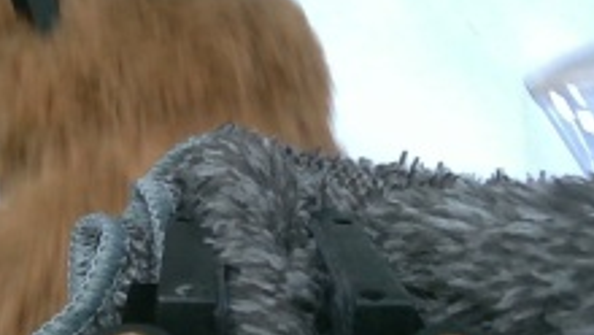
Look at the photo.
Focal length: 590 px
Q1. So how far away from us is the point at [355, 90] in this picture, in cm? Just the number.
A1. 33.1

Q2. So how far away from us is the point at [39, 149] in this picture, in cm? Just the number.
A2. 16.2

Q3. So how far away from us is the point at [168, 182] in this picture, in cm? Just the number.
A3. 11.5

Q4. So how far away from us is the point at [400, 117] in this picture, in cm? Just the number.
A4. 32.7

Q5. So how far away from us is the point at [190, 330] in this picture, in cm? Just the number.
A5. 7.2

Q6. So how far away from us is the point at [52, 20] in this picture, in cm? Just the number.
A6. 17.7

